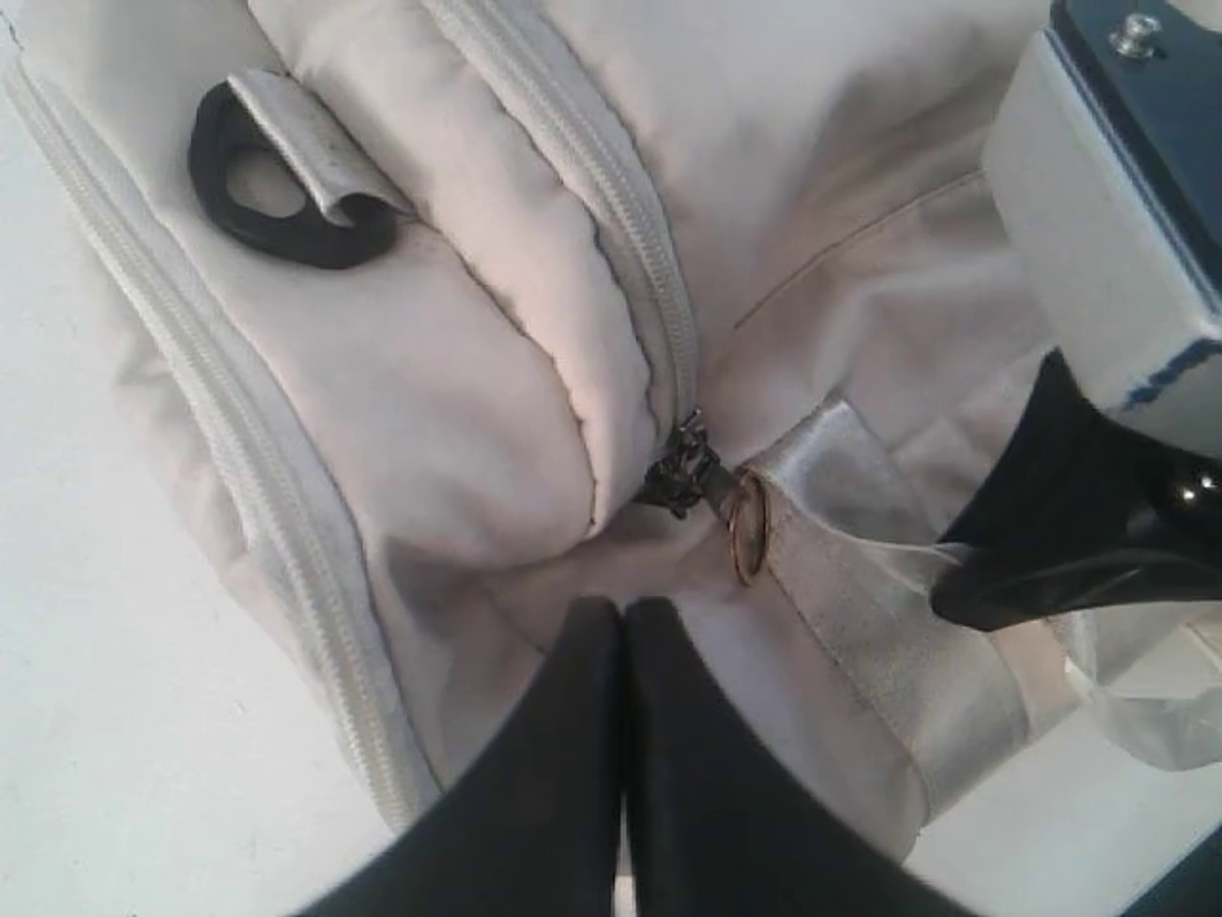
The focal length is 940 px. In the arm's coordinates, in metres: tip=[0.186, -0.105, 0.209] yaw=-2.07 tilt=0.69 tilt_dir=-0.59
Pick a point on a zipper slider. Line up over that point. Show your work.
Zipper slider: pixel (682, 470)
Going straight down, the gripper lands at: (561, 713)
Gap right in the image: about 0.024 m
Gap up in the image: about 0.054 m
Image right, in the arm's axes = (cos(yaw), sin(yaw)) = (cos(-2.07), sin(-2.07)) = (-0.479, -0.878)
Image up, in the arm's axes = (-sin(yaw), cos(yaw)) = (0.878, -0.479)
Move = gap right * image right + gap up * image up = 0.024 * (-0.479, -0.878) + 0.054 * (0.878, -0.479) = (0.036, -0.047) m
Goal = tip + move = (0.186, -0.105) + (0.036, -0.047) = (0.222, -0.152) m
Distance to move = sqrt(0.036^2 + (-0.047)^2) = 0.059 m
Lined up before the move (within 0.02 m)? 0.059 >= 0.02, so no
